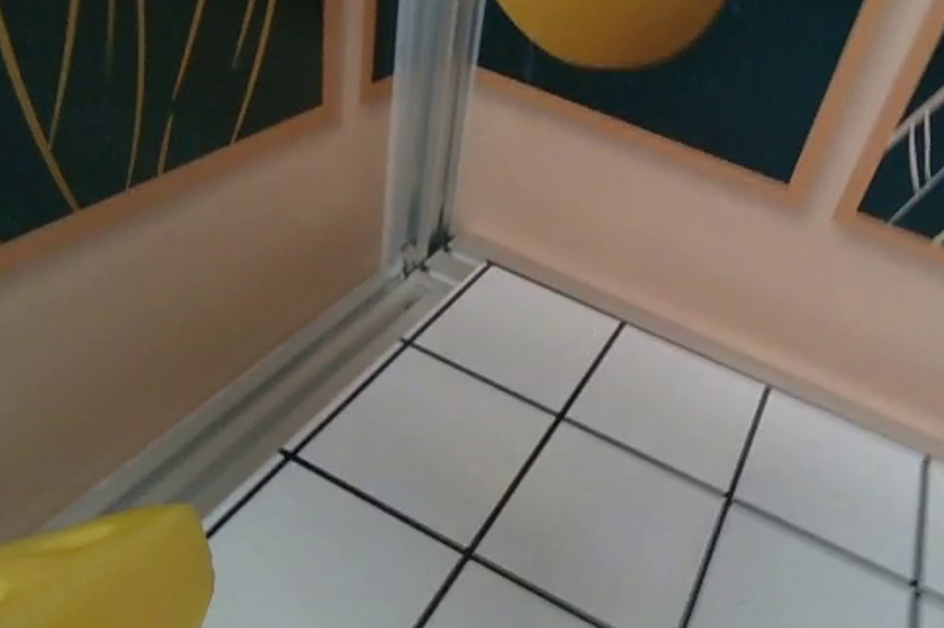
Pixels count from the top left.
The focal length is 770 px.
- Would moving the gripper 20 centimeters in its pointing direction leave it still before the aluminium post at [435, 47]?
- Yes
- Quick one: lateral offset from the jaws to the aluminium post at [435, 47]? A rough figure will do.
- Left by 4 inches
